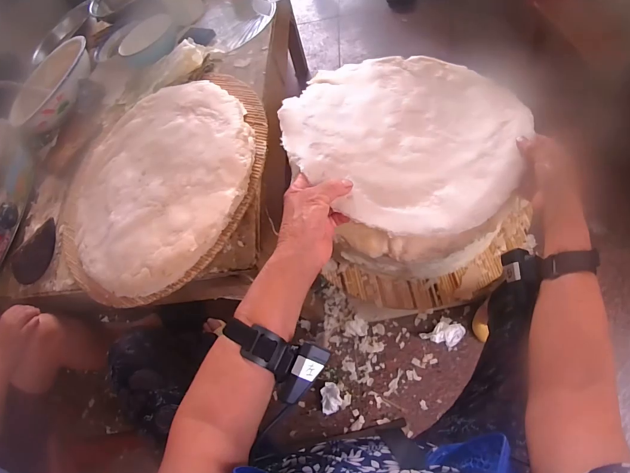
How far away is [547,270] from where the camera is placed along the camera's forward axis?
1.088 feet

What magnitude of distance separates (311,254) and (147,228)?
0.257 metres

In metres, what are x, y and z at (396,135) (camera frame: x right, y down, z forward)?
(0.109, -0.137, 0.473)

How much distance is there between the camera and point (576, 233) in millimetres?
324

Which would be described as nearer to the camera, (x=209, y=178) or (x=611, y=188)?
(x=209, y=178)

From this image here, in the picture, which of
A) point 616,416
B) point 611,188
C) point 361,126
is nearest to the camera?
point 616,416

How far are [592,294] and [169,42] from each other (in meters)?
0.807

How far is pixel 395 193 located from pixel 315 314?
1.665 ft

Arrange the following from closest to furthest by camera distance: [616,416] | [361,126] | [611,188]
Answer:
[616,416] < [361,126] < [611,188]

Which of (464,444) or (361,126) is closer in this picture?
(464,444)

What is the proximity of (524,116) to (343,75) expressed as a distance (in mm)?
284

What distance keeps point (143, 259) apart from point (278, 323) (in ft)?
0.744

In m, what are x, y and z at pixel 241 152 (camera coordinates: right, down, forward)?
(-0.102, -0.111, 0.481)

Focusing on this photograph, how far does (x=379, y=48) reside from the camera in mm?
1204

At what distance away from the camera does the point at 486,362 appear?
0.404m

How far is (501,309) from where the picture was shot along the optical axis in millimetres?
423

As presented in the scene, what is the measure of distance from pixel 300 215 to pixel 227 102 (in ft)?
0.857

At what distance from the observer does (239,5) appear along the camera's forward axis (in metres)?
0.716

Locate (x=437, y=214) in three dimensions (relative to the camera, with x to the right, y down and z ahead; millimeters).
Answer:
(147, -26, 424)

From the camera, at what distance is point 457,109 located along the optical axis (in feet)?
1.663

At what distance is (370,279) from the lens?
60.6cm

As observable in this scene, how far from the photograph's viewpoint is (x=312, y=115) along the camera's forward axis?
1.524 feet
